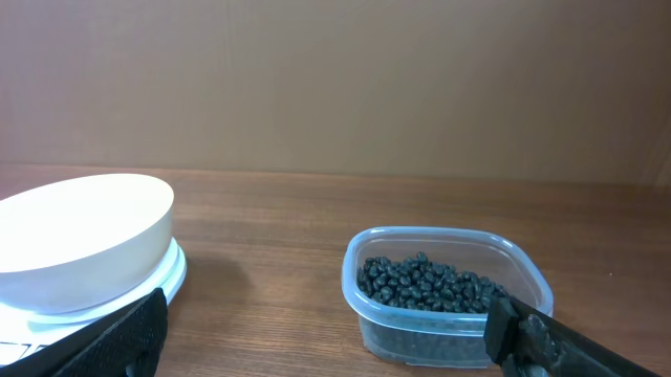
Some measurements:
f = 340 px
left-right and up-down from the gripper's centerline to the scale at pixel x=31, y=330 (m)	left 0.252, down 0.155
L/R offset from the jaws to the white bowl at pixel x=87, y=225 (m)	left 0.266
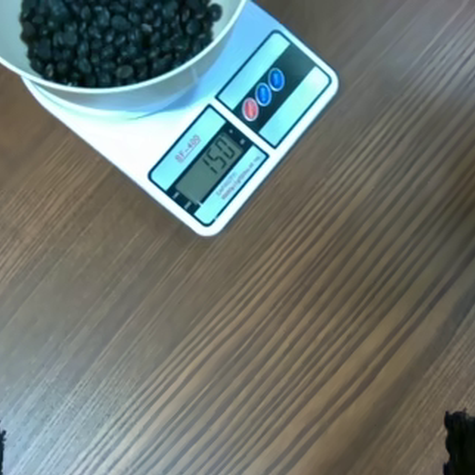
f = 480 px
left-right and up-down from the gripper's centerline to the scale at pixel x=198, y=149 (m)	left 0.025, up 0.000
L/R offset from the jaws to the white bowl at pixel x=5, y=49 (m)	left 0.128
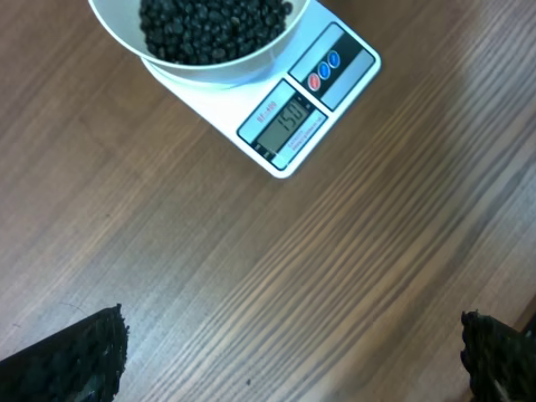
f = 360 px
left-right and up-down from the gripper's centerline to the scale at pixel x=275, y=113 (m)	left 0.025, up 0.000
L/R offset from the jaws to the white bowl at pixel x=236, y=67 (m)	left 0.047
